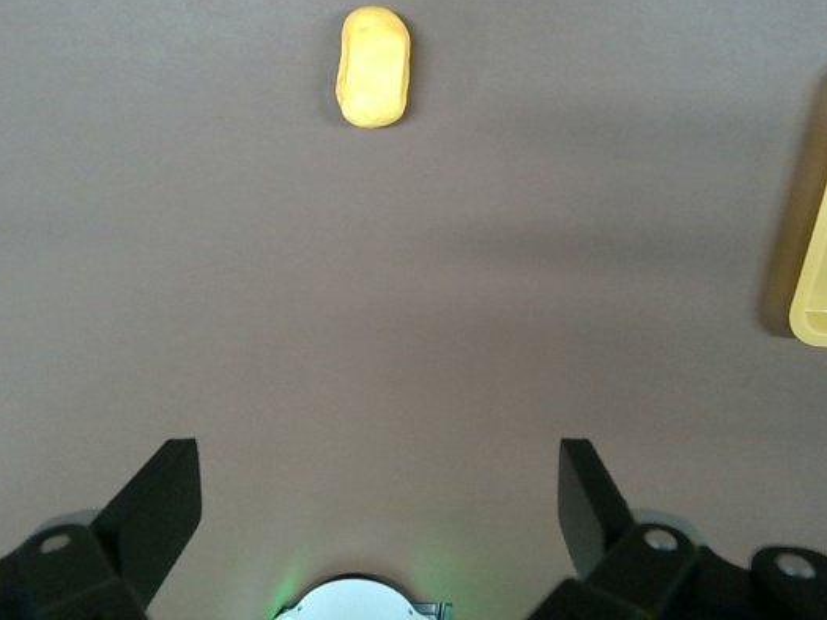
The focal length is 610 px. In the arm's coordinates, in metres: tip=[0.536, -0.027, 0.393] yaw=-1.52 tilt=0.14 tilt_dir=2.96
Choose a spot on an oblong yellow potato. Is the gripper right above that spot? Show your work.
Oblong yellow potato: pixel (374, 73)
Where the gripper would land: (421, 222)
Gap right in the image ≈ -0.033 m
Gap up in the image ≈ 0.127 m
Image right, in the arm's axes = (cos(yaw), sin(yaw)) = (cos(-1.52), sin(-1.52)) = (0.051, -0.999)
Image up, in the arm's axes = (-sin(yaw), cos(yaw)) = (0.999, 0.051)
Move = gap right × image right + gap up × image up = -0.033 × (0.051, -0.999) + 0.127 × (0.999, 0.051) = (0.125, 0.039) m
Target = tip + move = (0.536, -0.027) + (0.125, 0.039) = (0.661, 0.012) m
Length of the move = √(0.125² + 0.039²) = 0.131 m
Lined up (within 0.02 m)? 0.131 ≥ 0.02, so no
